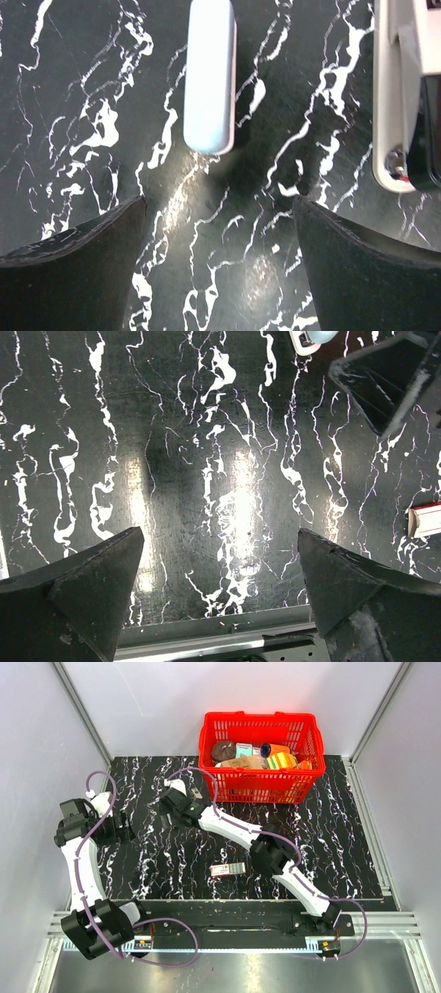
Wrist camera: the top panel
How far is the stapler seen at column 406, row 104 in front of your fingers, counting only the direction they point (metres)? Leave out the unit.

0.05

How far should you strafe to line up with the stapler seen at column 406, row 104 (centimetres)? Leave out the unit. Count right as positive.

11

